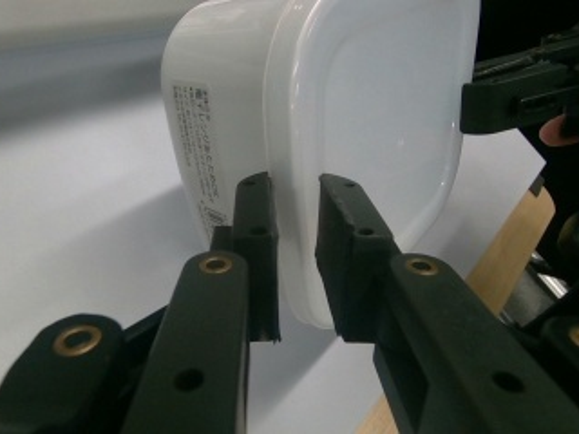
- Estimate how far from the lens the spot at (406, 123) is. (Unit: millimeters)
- The spot at (406, 123) appears at a camera distance of 167 mm.
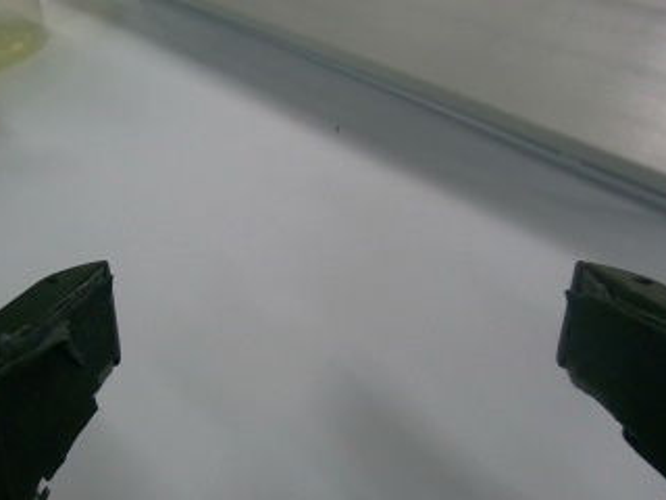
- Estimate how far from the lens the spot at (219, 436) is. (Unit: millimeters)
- The spot at (219, 436) appears at a camera distance of 149 mm.
